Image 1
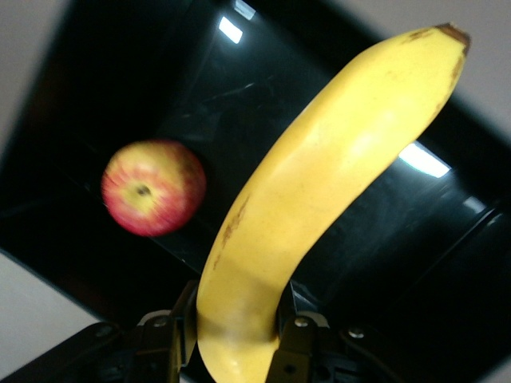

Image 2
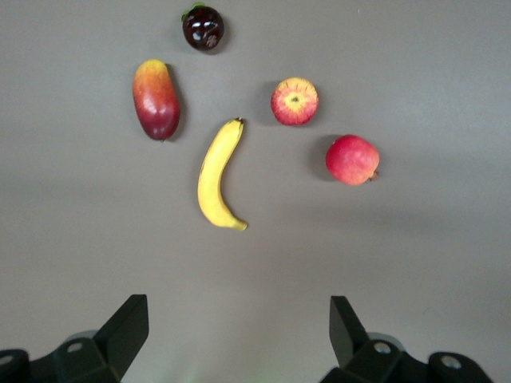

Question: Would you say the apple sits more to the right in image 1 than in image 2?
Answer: No.

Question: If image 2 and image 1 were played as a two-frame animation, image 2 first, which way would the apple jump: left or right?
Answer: Left.

